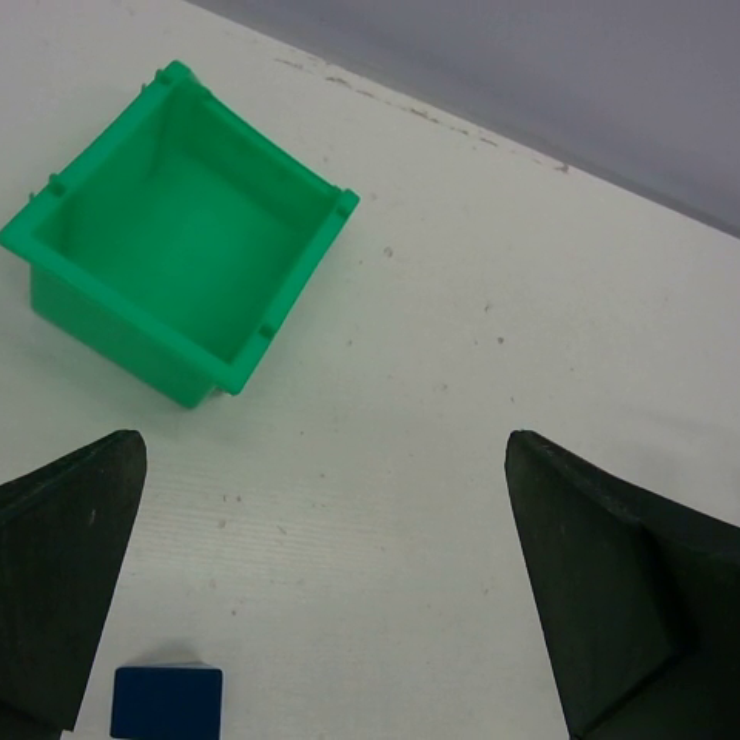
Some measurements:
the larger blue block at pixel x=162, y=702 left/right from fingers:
8 cm to the left.
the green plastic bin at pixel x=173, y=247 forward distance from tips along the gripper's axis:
22 cm.
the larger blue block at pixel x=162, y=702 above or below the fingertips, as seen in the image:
Below.
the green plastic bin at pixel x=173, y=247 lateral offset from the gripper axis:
10 cm to the left.
